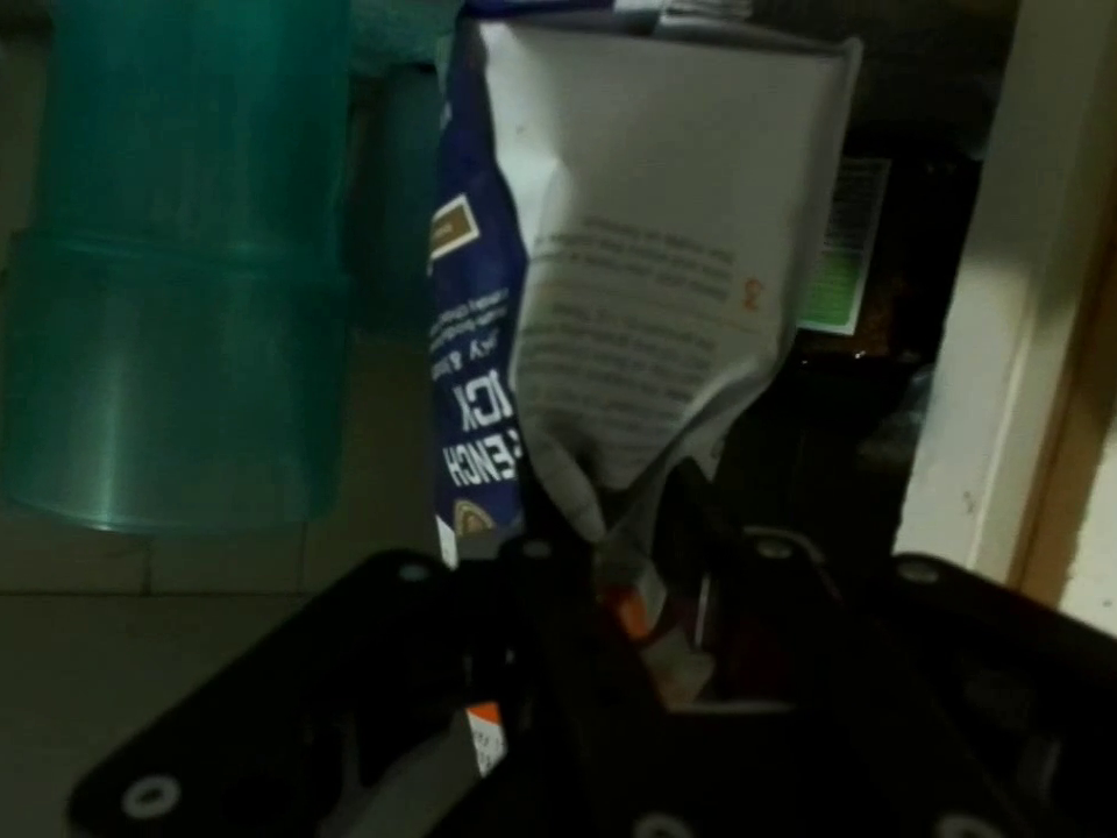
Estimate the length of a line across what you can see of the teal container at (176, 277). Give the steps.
Real size ≈ 8.0 cm
Opposite edges: (12, 256), (341, 271)
Size in the image = √((341 - 12)² + (271 - 256)²) = 329 px
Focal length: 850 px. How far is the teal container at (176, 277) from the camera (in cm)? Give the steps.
Distance from the camera = focal length × real size / size in the image = 850 × 8.0 / 329 = 20.7 cm
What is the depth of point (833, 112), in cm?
13.9
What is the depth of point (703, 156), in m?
0.139
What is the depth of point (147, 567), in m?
0.438
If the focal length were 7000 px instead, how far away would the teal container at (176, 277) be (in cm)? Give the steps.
Distance from the camera = focal length × real size / size in the image = 7000 × 8.0 / 329 = 170.2 cm
